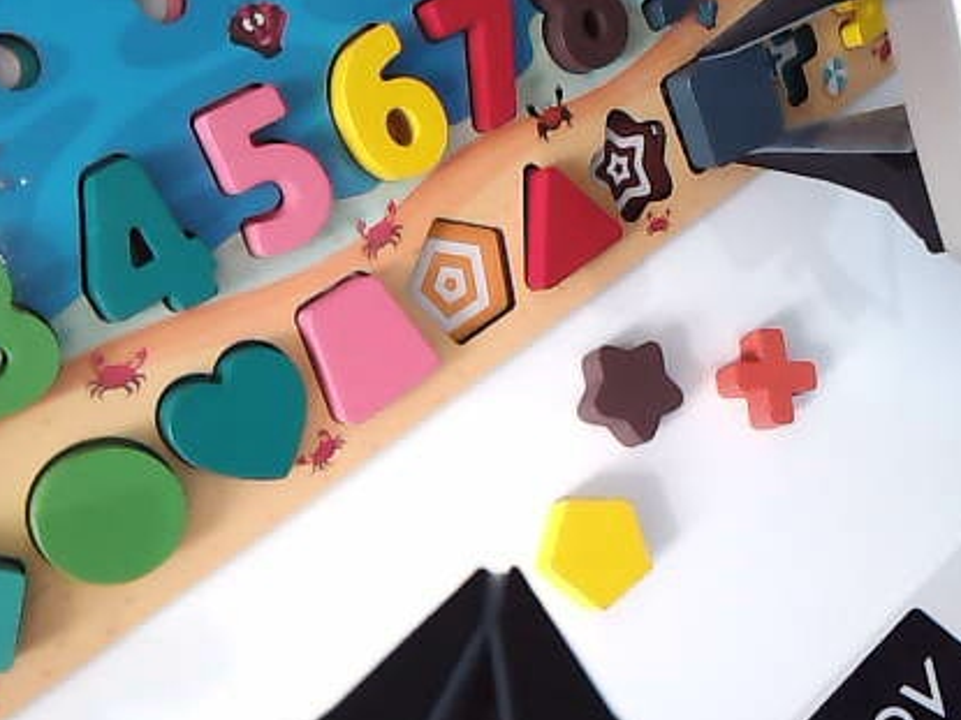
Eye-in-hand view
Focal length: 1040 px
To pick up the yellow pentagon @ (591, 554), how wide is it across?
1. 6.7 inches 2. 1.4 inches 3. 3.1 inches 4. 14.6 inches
2
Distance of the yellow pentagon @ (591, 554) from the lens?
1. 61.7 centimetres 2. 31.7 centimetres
2
